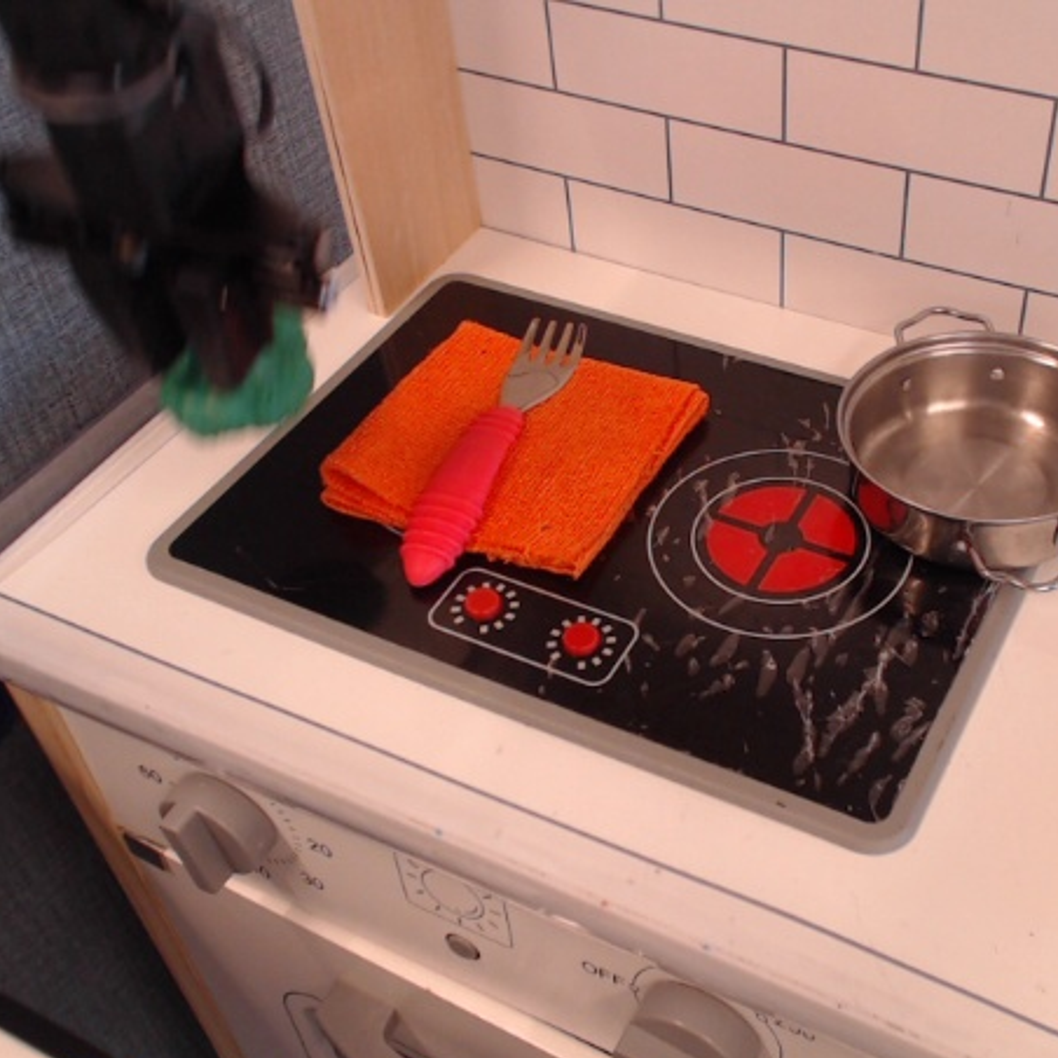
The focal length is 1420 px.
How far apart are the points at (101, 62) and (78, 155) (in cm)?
3.4
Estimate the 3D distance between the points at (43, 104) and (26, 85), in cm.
0.9
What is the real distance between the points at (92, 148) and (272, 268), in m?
0.056
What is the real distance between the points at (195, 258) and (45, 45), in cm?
7.5
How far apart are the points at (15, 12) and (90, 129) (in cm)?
3.4
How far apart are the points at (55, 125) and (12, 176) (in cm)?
4.5
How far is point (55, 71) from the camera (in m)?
0.355
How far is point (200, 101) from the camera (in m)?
0.390
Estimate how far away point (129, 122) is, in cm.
36.5
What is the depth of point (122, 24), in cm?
35.2
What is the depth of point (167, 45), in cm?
36.8
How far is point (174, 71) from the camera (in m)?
0.376
